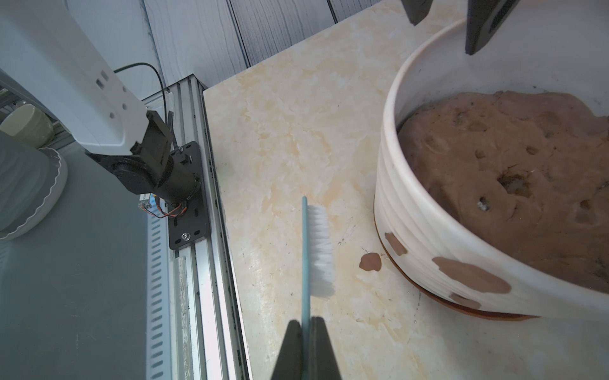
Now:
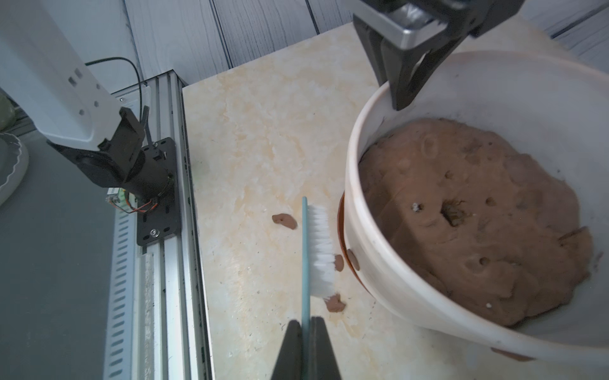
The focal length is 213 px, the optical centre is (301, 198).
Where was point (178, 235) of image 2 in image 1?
[208, 237]
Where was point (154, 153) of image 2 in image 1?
[180, 157]
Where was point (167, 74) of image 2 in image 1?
[188, 79]
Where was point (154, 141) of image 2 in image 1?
[180, 145]
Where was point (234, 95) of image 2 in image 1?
[254, 94]
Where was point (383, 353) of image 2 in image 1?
[432, 360]
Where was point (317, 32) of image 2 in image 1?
[335, 21]
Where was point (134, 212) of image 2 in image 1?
[165, 216]
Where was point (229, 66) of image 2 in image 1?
[247, 65]
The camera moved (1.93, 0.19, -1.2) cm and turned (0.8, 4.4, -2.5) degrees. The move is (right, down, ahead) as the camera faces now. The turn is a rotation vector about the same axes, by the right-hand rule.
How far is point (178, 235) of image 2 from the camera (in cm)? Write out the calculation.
Match in image 1: (208, 237)
Lens distortion: small
With the camera's turn undone = (208, 237) rotated by (-0.8, -4.4, 2.5) degrees = (186, 237)
Disparity in x = 186 - 178 = 8 px, too small to triangulate
Estimated depth ≈ 34.6 cm
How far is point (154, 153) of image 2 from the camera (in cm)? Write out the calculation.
Match in image 1: (180, 157)
Lens distortion: small
With the camera's turn undone = (180, 157) rotated by (-0.8, -4.4, 2.5) degrees = (160, 152)
Disparity in x = 160 - 154 = 6 px, too small to triangulate
Estimated depth ≈ 39.9 cm
